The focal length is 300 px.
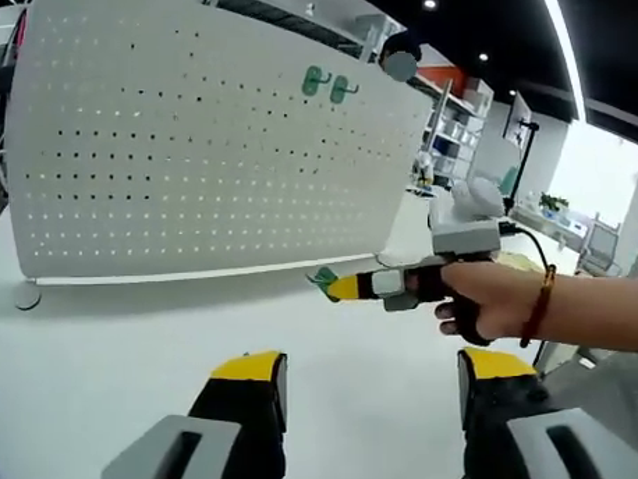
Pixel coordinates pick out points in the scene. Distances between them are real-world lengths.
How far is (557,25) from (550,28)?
965mm

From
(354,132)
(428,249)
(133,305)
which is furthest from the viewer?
(428,249)

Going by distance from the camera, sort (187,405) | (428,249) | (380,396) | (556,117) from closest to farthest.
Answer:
1. (187,405)
2. (380,396)
3. (428,249)
4. (556,117)

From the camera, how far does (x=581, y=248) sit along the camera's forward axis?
2.46 m

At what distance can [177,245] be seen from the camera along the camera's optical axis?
391 millimetres

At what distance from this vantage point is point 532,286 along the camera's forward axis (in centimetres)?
18.5

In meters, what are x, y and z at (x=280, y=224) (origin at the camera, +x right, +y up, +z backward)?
(-0.063, 0.023, -0.478)

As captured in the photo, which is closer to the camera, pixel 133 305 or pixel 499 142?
pixel 133 305

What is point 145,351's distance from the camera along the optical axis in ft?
0.90

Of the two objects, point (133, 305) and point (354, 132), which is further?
point (354, 132)

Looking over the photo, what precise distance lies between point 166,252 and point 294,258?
230 millimetres

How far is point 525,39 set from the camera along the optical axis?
2437 mm

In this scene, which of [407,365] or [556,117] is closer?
[407,365]

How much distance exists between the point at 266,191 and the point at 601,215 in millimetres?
5754

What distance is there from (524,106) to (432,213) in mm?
2168

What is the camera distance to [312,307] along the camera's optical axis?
0.44m

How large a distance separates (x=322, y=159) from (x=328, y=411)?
363 mm

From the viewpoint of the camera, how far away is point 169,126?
12.15 inches

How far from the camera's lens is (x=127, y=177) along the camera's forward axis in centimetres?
30.7

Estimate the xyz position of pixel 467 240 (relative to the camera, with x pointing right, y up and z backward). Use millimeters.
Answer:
(131, -2, -238)

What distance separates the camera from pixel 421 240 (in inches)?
33.47

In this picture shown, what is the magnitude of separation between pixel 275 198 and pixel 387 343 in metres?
0.27

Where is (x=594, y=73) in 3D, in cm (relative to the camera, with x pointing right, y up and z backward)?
(360.1, 221.0, -212.7)
